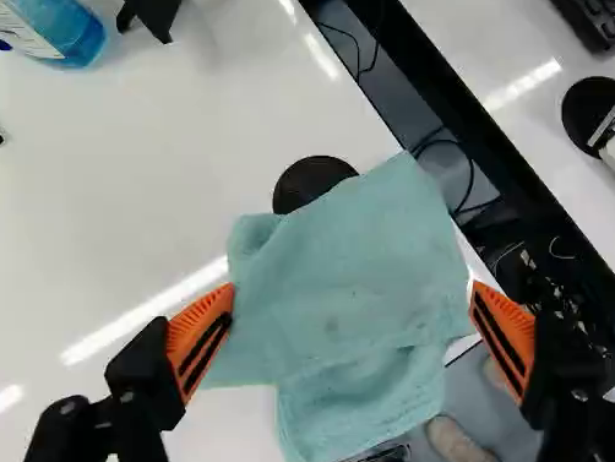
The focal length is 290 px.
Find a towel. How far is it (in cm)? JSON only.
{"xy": [350, 300], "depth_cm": 23.4}
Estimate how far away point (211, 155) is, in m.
0.285
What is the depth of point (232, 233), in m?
0.263
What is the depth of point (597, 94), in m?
0.293
